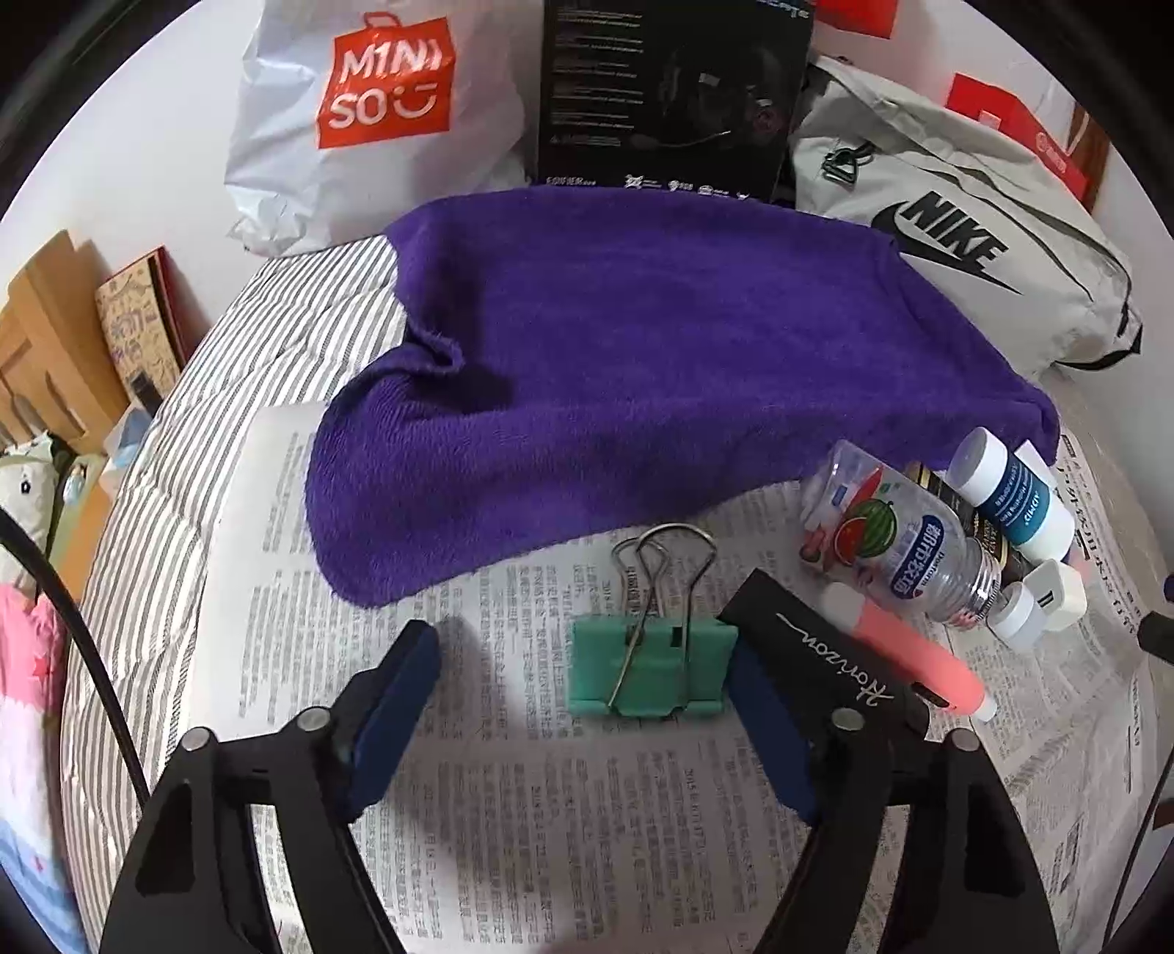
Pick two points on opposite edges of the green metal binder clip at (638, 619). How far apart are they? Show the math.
Real size ≈ 3.5 cm
Edge pixels: (584, 617), (723, 623)
Size in the image = √((723 - 584)² + (623 - 617)²) = 139 px
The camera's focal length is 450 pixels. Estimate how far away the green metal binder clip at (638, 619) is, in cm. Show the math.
Depth = focal length × real size / size in the image = 450 × 3.5 / 139 = 11.3 cm
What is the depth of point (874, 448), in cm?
14.3
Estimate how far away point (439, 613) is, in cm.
12.3
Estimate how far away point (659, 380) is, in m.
0.173
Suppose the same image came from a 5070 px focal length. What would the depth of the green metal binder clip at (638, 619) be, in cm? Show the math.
Depth = focal length × real size / size in the image = 5070 × 3.5 / 139 = 127.7 cm
